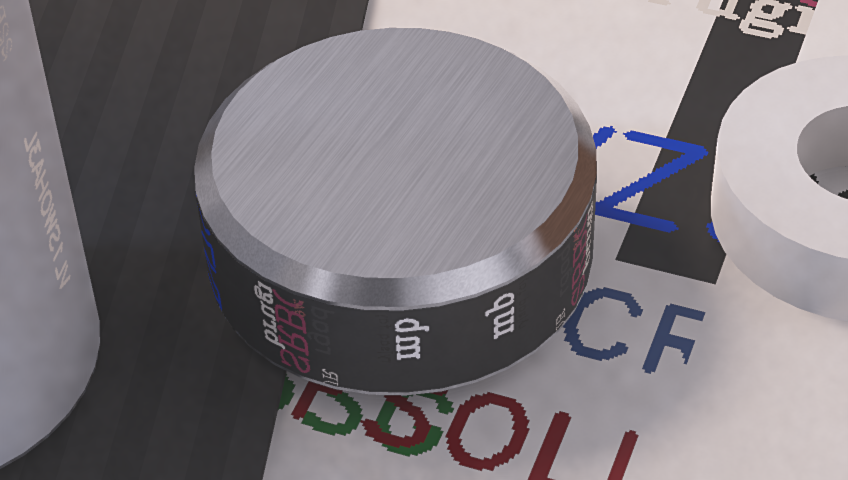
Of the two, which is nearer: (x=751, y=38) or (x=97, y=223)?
(x=97, y=223)

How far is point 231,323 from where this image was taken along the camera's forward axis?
1.334ft

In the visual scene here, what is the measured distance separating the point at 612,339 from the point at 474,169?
50 mm

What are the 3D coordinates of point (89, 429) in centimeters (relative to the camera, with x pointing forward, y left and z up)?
(39.5, 6.9, -3.9)

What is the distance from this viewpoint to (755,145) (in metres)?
0.425

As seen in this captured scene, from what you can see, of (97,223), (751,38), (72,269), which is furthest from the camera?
(751,38)

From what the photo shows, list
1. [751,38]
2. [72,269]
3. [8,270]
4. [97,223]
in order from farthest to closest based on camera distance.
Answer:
[751,38] > [97,223] > [72,269] > [8,270]

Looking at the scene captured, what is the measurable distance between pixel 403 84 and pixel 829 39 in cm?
12.5

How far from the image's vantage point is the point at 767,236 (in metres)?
0.410

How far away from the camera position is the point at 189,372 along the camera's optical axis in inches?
15.95

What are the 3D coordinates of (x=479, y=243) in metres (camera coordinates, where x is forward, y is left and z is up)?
(0.380, -0.011, -0.001)

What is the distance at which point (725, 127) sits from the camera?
1.409 ft

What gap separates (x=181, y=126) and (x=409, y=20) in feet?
0.224

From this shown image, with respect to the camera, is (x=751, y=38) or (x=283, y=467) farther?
(x=751, y=38)

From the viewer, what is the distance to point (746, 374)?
404mm

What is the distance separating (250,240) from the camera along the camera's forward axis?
1.259ft

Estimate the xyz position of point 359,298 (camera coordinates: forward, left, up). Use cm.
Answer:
(37.5, 1.3, -1.1)

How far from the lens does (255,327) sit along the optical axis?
397 mm

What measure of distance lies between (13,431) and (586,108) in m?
0.163

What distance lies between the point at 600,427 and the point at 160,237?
11.1 centimetres

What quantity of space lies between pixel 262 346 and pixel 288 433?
0.019m

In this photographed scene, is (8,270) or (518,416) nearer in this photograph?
(8,270)

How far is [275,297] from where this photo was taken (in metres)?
0.383
